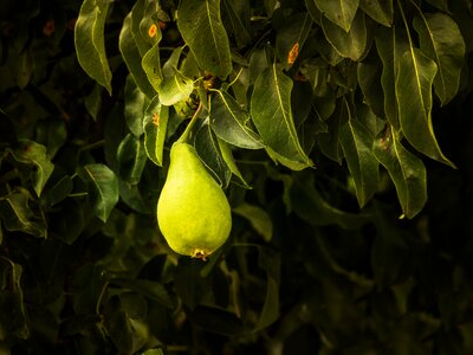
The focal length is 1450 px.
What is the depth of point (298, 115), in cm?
115.6
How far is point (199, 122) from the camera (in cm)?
113.2
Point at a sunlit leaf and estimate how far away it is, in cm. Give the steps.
Pixel: (358, 155)
Edges: (344, 99), (368, 200)
Apparent size = √((368 - 344)² + (200 - 99)²) = 104 px
Physical size ≈ 8.2 cm
Depth = focal length · physical size / apparent size = 1450 · 8.2 / 104 = 114.3 cm
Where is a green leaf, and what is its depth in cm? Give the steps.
Pixel: (416, 99)
Edges: (400, 7), (427, 155)
Apparent size = √((427 - 400)² + (155 - 7)²) = 150 px
Physical size ≈ 11.2 cm
Depth = focal length · physical size / apparent size = 1450 · 11.2 / 150 = 108.3 cm
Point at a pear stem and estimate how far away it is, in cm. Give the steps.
Pixel: (189, 126)
Edges: (181, 142), (201, 104)
Apparent size = √((201 - 181)² + (142 - 104)²) = 43 px
Physical size ≈ 3.2 cm
Depth = focal length · physical size / apparent size = 1450 · 3.2 / 43 = 107.9 cm
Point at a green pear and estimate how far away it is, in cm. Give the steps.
Pixel: (192, 206)
Edges: (180, 142), (202, 258)
Apparent size = √((202 - 180)² + (258 - 142)²) = 118 px
Physical size ≈ 8.5 cm
Depth = focal length · physical size / apparent size = 1450 · 8.5 / 118 = 104.4 cm
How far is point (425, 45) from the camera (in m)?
1.118
